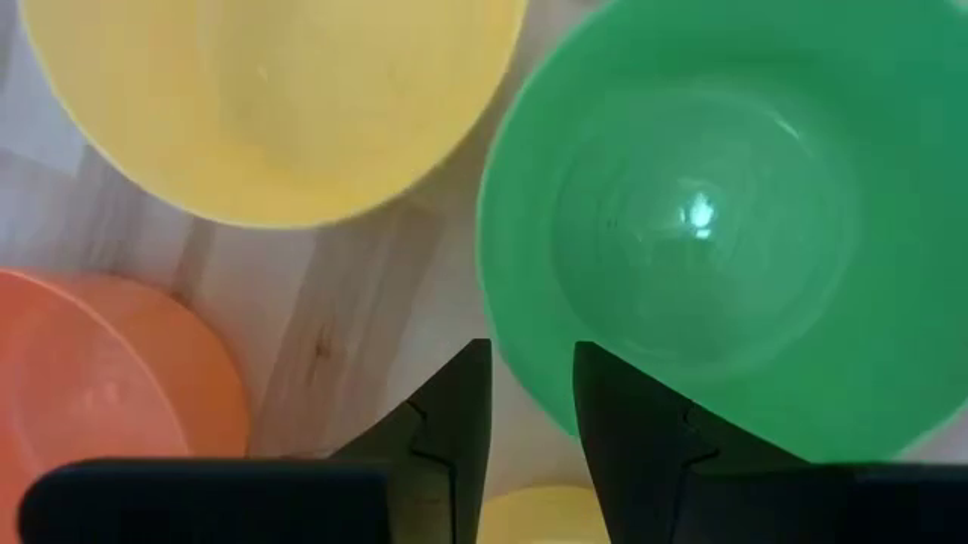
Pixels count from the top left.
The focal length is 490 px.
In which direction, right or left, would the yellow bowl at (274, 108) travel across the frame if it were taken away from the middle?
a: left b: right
a
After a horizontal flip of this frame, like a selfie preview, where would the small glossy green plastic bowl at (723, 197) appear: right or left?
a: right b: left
b
